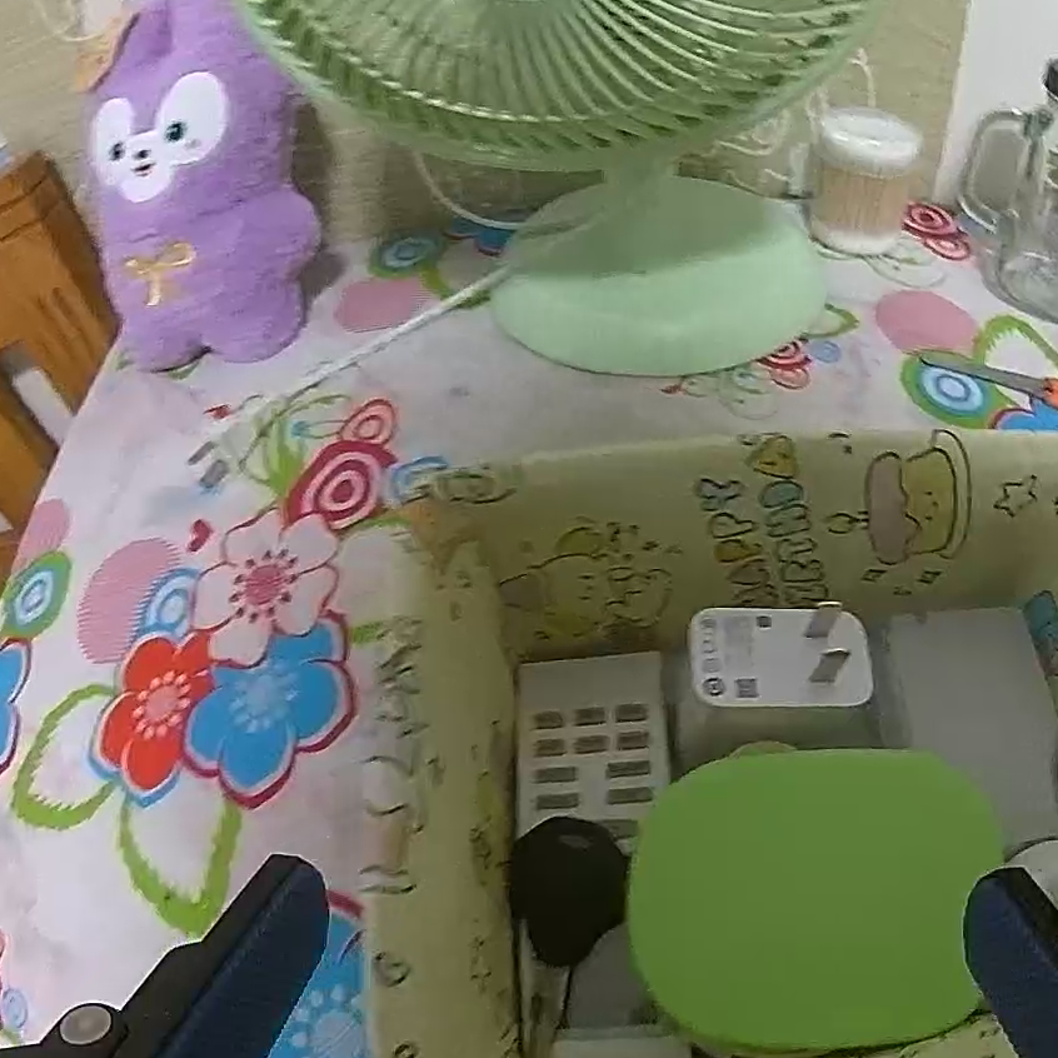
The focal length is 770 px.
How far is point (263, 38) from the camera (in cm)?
17.6
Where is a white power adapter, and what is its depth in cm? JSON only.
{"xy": [759, 674], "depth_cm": 19.0}
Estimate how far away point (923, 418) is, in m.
0.318
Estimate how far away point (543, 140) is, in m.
0.218
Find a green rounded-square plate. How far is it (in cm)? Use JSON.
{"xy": [794, 906], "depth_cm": 17.0}
